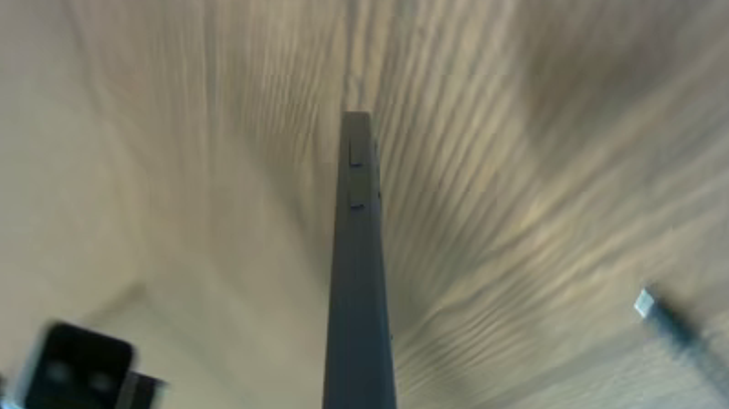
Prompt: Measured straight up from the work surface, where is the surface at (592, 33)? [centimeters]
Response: 0.0cm

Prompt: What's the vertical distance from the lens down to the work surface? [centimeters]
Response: 18.3cm

